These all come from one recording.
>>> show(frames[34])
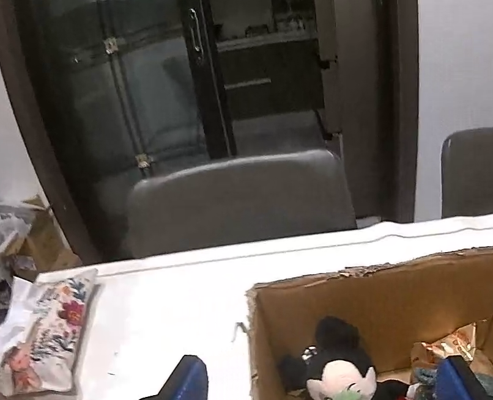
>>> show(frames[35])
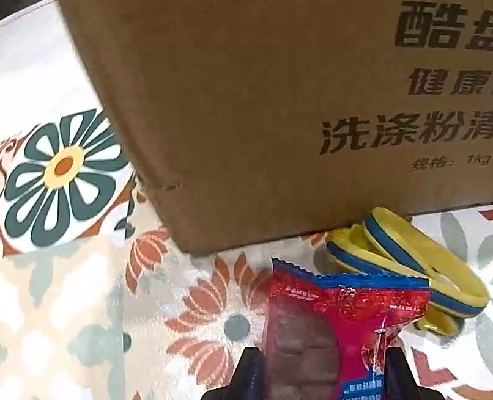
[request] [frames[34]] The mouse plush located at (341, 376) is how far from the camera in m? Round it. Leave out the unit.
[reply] 0.3
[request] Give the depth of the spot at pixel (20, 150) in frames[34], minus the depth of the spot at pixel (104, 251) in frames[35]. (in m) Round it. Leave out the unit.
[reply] 1.3
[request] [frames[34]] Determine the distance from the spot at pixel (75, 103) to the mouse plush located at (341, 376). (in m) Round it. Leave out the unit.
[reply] 1.5
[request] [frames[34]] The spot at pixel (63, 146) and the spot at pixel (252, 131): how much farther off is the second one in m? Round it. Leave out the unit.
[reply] 1.6
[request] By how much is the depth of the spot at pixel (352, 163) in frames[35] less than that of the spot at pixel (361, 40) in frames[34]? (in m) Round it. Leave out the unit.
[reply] 1.3
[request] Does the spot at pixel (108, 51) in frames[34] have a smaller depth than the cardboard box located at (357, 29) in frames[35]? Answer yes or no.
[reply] no
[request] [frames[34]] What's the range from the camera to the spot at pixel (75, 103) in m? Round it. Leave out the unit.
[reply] 1.4
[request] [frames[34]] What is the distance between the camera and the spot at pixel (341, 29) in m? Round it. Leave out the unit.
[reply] 1.4
